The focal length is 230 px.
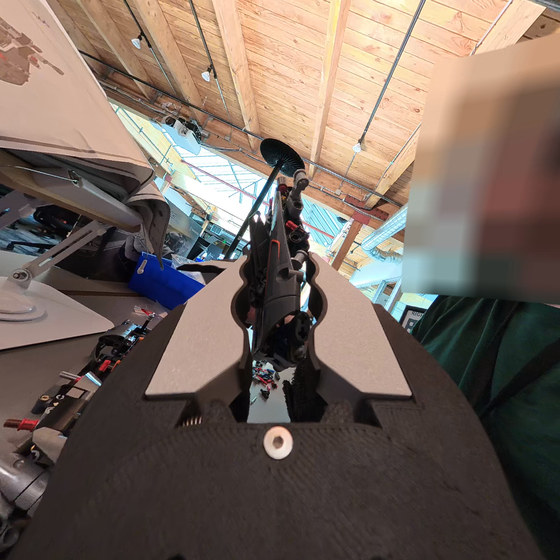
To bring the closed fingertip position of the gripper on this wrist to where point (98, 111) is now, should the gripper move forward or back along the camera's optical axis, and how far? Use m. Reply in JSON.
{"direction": "forward", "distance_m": 0.064}

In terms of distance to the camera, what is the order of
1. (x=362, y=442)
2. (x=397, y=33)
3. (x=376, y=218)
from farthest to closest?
(x=376, y=218)
(x=397, y=33)
(x=362, y=442)

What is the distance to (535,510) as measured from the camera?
0.182 meters

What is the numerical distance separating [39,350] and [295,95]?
4030 mm

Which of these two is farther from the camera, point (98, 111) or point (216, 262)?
point (216, 262)

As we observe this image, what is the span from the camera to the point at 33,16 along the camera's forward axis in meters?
0.211

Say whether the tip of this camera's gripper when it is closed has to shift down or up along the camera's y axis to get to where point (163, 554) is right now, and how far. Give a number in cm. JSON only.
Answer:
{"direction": "down", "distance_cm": 5.8}

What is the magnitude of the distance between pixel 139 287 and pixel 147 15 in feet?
13.644

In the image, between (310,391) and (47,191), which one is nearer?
(310,391)

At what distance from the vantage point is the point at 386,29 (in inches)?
82.90

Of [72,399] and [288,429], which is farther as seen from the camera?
[72,399]

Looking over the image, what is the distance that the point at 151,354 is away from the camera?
0.239 ft

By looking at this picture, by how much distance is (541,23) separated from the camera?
165.3 centimetres

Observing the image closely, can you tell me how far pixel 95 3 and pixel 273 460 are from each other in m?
5.595

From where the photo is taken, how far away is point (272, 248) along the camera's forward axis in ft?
0.435

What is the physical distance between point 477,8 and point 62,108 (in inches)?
115.10

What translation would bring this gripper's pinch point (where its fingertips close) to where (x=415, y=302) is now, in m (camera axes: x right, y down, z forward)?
(2.368, 0.410, 3.946)

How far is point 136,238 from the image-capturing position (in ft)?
1.993

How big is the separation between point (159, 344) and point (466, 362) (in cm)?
34.9

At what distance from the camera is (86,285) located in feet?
1.612

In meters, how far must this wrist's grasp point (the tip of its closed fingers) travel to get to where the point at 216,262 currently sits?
0.304

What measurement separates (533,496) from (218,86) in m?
4.884

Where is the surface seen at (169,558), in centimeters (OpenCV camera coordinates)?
(-1.7, 4.3, 3.6)

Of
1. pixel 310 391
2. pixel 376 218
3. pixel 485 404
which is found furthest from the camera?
pixel 376 218

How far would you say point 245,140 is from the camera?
472.6 centimetres

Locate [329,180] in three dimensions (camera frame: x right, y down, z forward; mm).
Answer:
(975, -1971, 4636)

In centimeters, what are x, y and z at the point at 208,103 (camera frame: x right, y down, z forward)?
(-131.4, -321.8, 429.5)
